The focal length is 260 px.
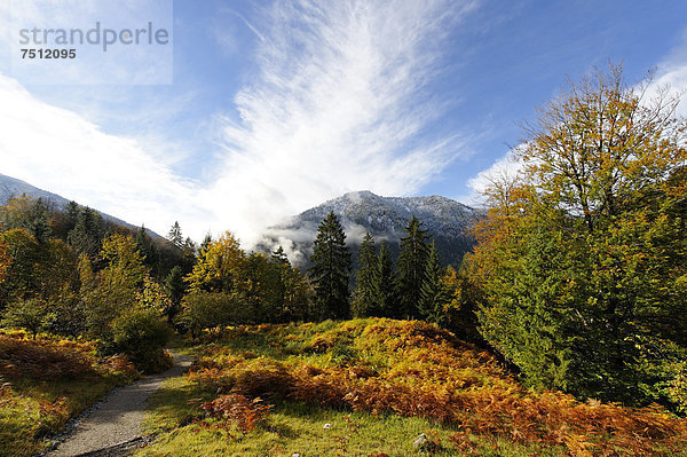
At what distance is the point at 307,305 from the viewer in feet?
156

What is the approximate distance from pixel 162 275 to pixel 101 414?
6165cm

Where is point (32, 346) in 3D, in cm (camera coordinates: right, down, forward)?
(-1432, 543, 1213)

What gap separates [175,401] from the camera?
966 cm

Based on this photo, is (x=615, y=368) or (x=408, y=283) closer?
(x=615, y=368)

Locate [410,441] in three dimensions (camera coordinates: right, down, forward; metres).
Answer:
(1.52, 4.83, 5.97)

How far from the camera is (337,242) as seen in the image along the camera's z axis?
36.0 metres

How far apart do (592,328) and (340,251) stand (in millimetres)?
28691

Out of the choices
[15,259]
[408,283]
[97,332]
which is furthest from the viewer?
[408,283]

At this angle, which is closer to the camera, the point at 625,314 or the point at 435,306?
the point at 625,314

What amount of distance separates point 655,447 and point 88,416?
15283 millimetres

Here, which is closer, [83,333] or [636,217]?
[636,217]

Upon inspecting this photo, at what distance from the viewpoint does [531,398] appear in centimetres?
887

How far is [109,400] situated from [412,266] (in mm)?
36025

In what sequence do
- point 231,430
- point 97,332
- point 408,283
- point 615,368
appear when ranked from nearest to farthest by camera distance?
1. point 231,430
2. point 615,368
3. point 97,332
4. point 408,283

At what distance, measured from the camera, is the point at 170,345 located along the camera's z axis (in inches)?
1070

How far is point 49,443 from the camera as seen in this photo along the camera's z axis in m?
6.46

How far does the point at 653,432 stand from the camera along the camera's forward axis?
6.33 m

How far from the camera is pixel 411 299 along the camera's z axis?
127ft

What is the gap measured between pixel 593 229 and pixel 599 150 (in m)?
3.45

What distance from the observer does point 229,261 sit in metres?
32.0

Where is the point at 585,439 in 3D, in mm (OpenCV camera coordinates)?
(5238, 4557, 5695)

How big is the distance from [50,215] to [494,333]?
10509 cm
